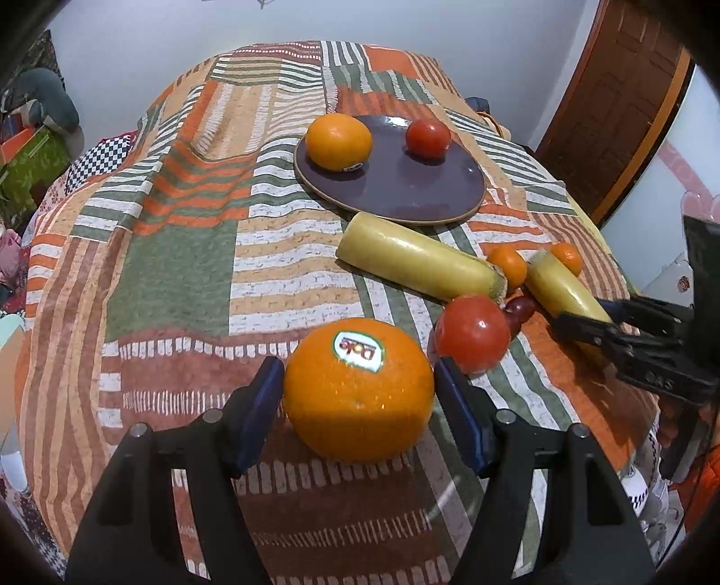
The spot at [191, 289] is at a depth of one hundred sixty millimetres.
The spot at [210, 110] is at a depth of two hundred sixty-two millimetres.
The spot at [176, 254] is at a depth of one hundred seventy-four millimetres.
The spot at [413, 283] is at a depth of one hundred seventy-four millimetres.
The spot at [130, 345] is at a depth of one hundred twenty-five millimetres.
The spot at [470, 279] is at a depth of one hundred sixty-three millimetres.
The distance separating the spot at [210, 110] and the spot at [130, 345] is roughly three hundred five millimetres.
